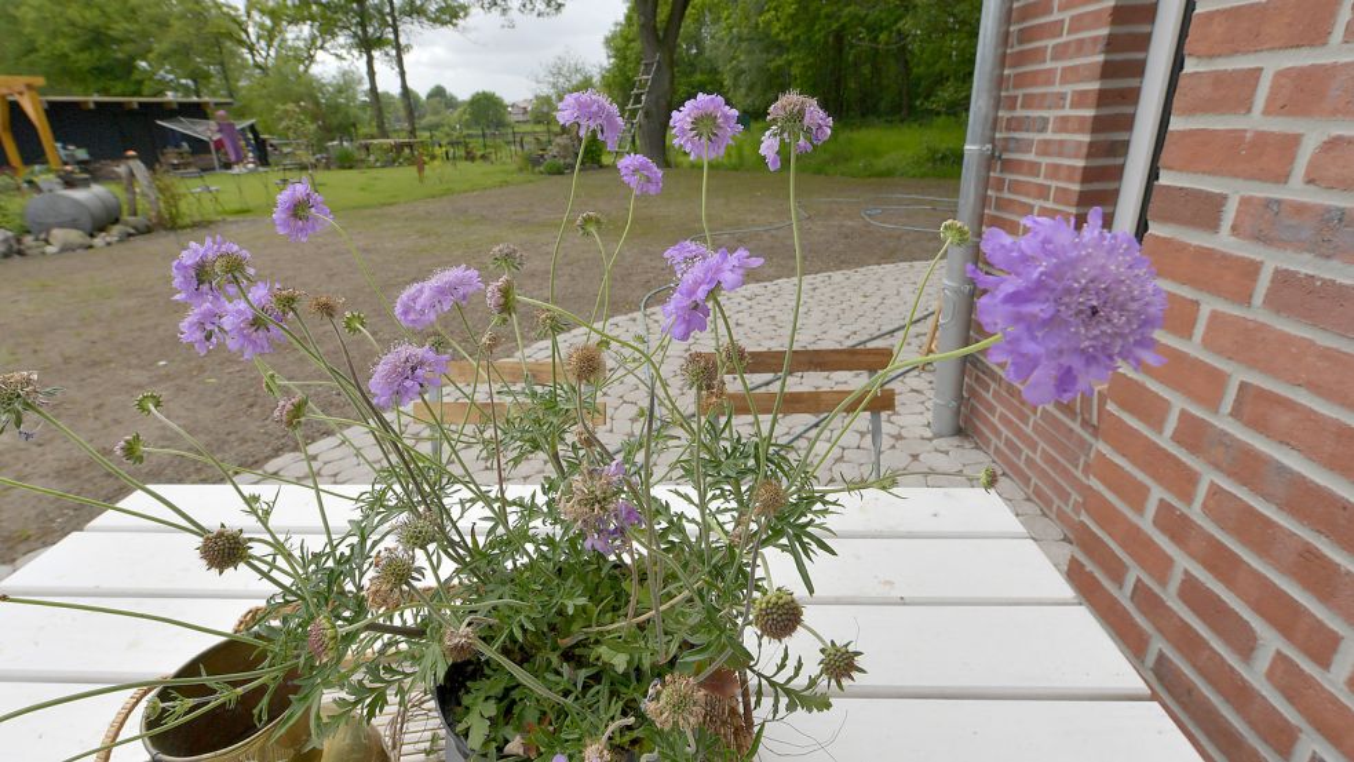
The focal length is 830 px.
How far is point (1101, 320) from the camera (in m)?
0.298
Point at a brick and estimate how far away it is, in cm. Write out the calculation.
Position in the image: (1250, 584)
Edges: (1157, 509), (1334, 655)
Span in the image = √((1334 - 1157)² + (655 - 509)²) = 229 px
Real span ≈ 15.1 cm
Distance from the camera = focal length × real span / span in the image = 830 × 15.1 / 229 = 54.7 cm
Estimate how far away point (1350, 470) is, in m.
0.482
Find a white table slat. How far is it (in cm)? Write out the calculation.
Position in the image: (835, 573)
Edges: (0, 582), (1075, 598)
Span in the image = √((1075 - 0)² + (598 - 582)²) = 1075 px
Real span ≈ 78.9 cm
Distance from the camera = focal length × real span / span in the image = 830 × 78.9 / 1075 = 60.9 cm
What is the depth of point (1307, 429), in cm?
51.1
